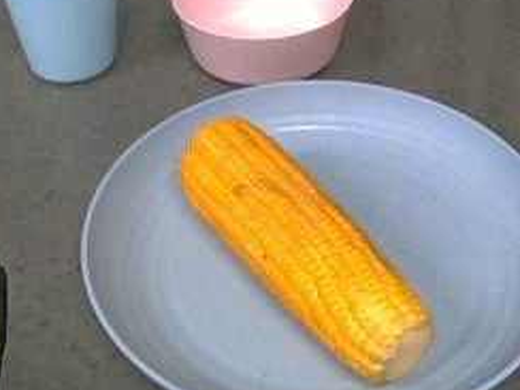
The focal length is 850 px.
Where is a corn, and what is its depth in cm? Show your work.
Location: (301, 246)
Edge pixels: (264, 287), (346, 212)
Apparent span = sqrt((346 - 264)^2 + (287 - 212)^2) = 111 px
Physical span: about 4.9 cm
Depth = focal length * physical span / apparent span = 850 * 4.9 / 111 = 37.5 cm
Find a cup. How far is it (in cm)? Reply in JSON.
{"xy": [56, 1], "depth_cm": 50.4}
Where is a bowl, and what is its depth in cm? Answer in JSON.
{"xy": [261, 13], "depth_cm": 60.2}
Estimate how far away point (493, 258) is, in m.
0.407
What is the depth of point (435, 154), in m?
0.462
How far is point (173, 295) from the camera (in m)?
0.392
